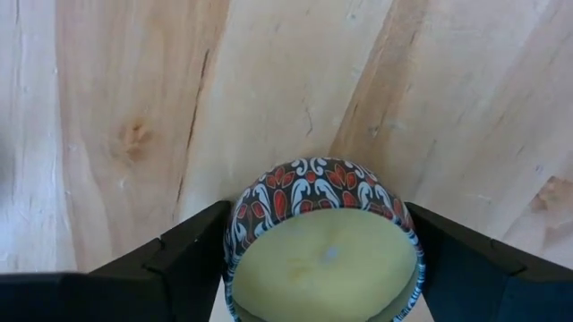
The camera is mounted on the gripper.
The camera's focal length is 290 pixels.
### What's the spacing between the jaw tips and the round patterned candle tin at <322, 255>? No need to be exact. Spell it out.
two centimetres

